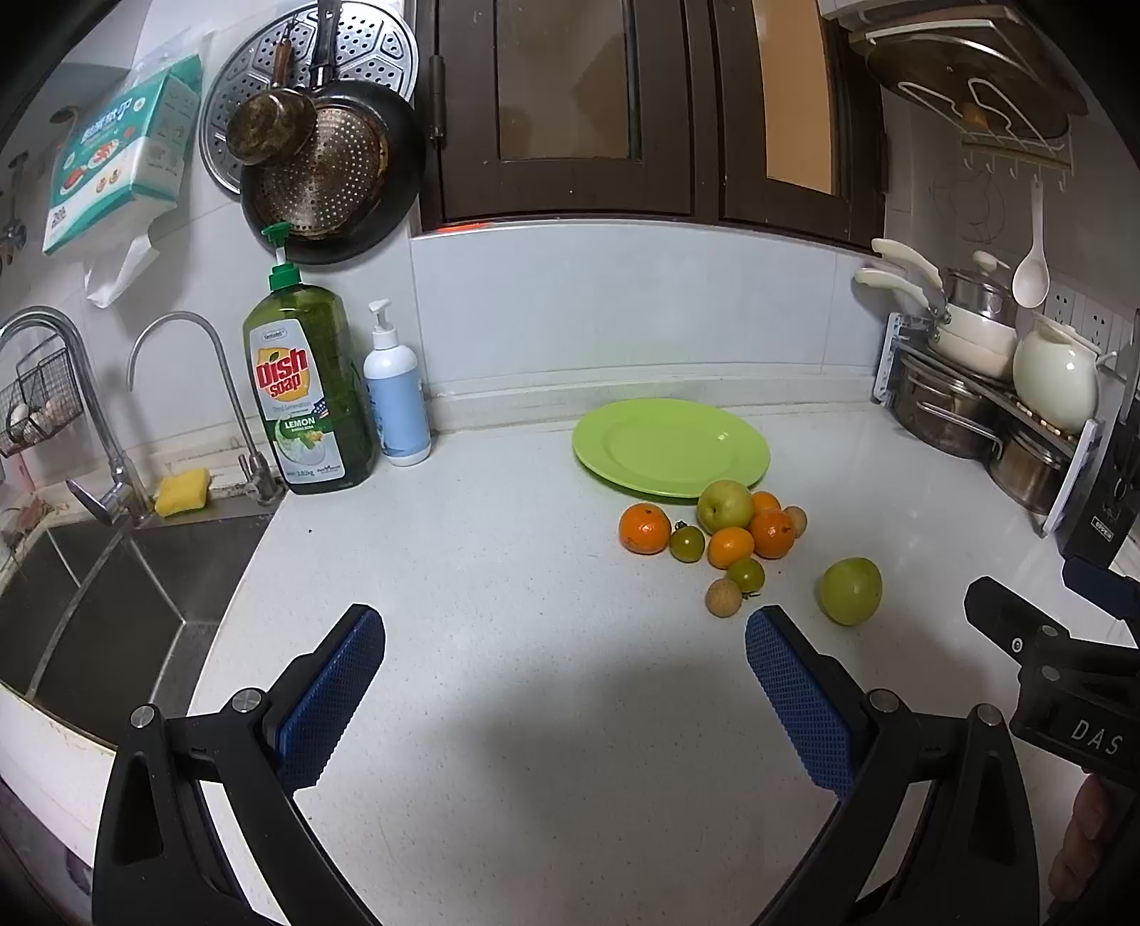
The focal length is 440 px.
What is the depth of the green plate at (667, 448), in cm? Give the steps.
True size ≈ 21.5 cm
Opposite edges: (574, 430), (768, 466)
Size in pixels = sqrt((768 - 574)^2 + (466 - 430)^2) = 197 px
Depth = focal length * true size / size in pixels = 440 * 21.5 / 197 = 48.0 cm
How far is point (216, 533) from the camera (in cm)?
40.4
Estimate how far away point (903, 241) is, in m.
0.49
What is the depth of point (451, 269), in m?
0.45
